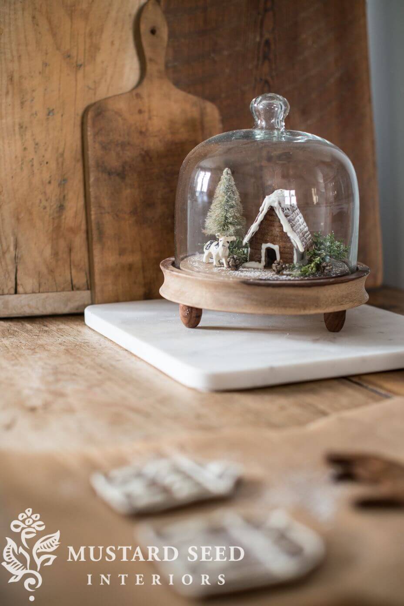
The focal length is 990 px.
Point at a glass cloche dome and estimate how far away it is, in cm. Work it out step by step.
Pixel: (268, 203)
Opposite edges: (177, 199), (358, 207)
Size in the image = √((358 - 177)² + (207 - 199)²) = 181 px
Actual size ≈ 25.0 cm
Depth = focal length × actual size / size in the image = 990 × 25.0 / 181 = 136.7 cm
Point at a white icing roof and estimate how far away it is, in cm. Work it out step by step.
Pixel: (282, 211)
Opposite edges: (266, 196), (305, 250)
Size in the image = √((305 - 266)² + (250 - 196)²) = 67 px
Actual size ≈ 8.7 cm
Depth = focal length × actual size / size in the image = 990 × 8.7 / 67 = 128.6 cm
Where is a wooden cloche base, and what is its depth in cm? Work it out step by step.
Pixel: (263, 295)
Opposite edges: (160, 292), (367, 297)
Size in the image = √((367 - 160)² + (297 - 292)²) = 207 px
Actual size ≈ 26.2 cm
Depth = focal length × actual size / size in the image = 990 × 26.2 / 207 = 125.3 cm
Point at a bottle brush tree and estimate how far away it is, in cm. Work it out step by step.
Pixel: (225, 209)
Opposite edges: (224, 235), (228, 168)
Size in the image = √((228 - 224)² + (235 - 168)²) = 67 px
Actual size ≈ 9.0 cm
Depth = focal length × actual size / size in the image = 990 × 9.0 / 67 = 133.0 cm
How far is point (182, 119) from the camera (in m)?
1.542
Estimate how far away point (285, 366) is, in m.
1.173
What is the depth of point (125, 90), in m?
1.527
